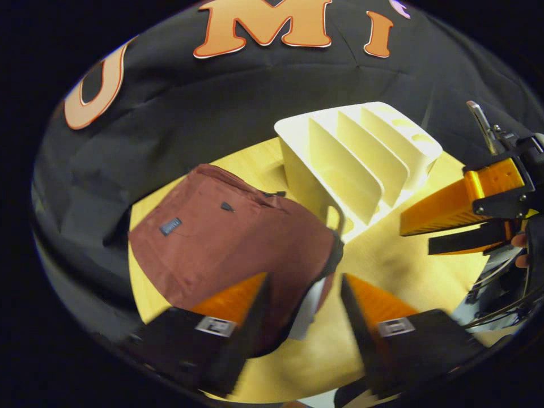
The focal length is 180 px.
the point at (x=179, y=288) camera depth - 26.9 cm
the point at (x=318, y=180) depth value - 25.9 cm
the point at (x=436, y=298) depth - 19.7 cm
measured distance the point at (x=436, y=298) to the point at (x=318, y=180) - 36.5 cm
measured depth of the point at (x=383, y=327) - 5.4 cm
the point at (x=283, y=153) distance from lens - 35.5 cm
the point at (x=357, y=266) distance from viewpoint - 28.8 cm
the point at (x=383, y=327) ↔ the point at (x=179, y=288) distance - 33.1 cm
